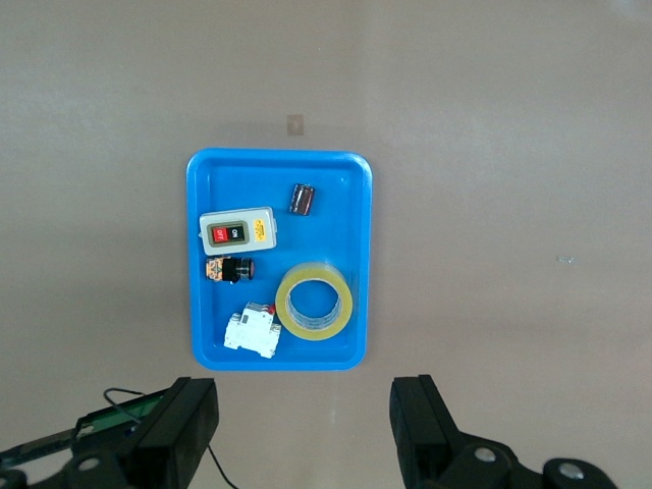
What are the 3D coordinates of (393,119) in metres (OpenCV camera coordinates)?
(0.095, -0.190, 0.580)

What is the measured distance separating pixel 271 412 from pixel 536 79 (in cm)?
66.2

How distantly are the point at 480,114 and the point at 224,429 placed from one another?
642 mm

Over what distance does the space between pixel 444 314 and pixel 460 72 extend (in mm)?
368

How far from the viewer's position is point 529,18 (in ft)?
1.856

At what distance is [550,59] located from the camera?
577mm

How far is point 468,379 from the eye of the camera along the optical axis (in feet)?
2.160

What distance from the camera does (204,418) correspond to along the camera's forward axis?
0.180 metres

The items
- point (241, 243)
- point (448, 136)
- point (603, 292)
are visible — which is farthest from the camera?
point (603, 292)

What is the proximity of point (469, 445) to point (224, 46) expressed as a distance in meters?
0.578

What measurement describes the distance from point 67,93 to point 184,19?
7.66 inches

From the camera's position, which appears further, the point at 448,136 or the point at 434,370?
the point at 434,370

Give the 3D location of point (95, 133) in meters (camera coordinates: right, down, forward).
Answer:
(-0.336, -0.165, 0.561)

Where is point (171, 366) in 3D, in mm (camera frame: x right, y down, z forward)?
(-252, 188, 628)

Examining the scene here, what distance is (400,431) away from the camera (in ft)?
0.552

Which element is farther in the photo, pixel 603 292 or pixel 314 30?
pixel 603 292

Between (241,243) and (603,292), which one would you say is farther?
(603,292)

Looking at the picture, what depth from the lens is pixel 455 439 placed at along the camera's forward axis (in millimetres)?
148

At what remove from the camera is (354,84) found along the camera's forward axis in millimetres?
568

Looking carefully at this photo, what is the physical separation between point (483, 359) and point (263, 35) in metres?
0.605

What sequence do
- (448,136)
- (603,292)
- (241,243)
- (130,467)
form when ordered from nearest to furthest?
(130,467)
(241,243)
(448,136)
(603,292)

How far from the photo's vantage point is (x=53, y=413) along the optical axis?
0.630 m

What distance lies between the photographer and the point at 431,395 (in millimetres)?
180
